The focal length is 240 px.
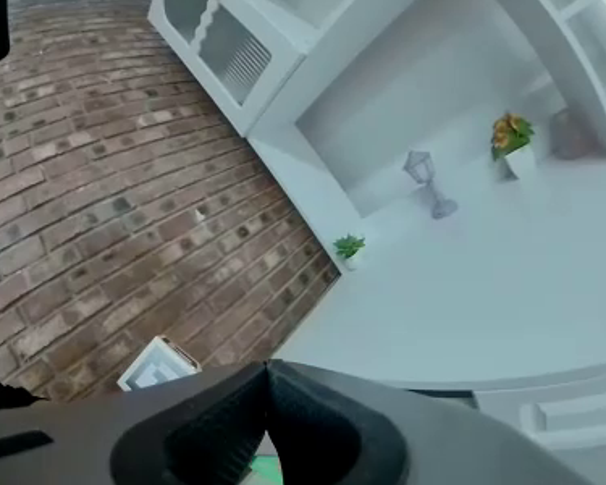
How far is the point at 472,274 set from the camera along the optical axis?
1.170ft

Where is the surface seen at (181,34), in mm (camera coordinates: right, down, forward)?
(-363, -669, 577)

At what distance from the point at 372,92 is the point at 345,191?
353 mm

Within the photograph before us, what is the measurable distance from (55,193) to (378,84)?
0.934 m

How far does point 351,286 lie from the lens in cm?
61.4

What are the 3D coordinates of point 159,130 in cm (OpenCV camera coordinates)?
(-43.4, -35.1, 63.3)

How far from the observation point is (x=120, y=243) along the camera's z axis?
0.477m

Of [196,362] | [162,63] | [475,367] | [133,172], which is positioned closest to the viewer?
[475,367]

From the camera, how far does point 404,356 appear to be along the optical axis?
0.981ft

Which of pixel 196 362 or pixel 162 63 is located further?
pixel 162 63

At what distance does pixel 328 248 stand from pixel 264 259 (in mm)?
194

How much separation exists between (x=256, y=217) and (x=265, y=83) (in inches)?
15.37

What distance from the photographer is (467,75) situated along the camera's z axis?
0.539m

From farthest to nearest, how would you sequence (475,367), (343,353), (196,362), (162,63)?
(162,63) > (196,362) > (343,353) > (475,367)

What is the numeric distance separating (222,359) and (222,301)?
0.481ft

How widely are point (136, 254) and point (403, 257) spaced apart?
25.05 inches

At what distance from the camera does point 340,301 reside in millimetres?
578

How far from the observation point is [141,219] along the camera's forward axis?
20.75 inches

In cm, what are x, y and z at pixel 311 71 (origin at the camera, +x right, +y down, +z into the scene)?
(3.1, -43.0, 54.9)

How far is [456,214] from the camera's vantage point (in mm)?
589

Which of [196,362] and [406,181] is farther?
[406,181]

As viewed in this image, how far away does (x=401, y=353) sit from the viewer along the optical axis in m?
0.308

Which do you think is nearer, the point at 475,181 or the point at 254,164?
the point at 475,181
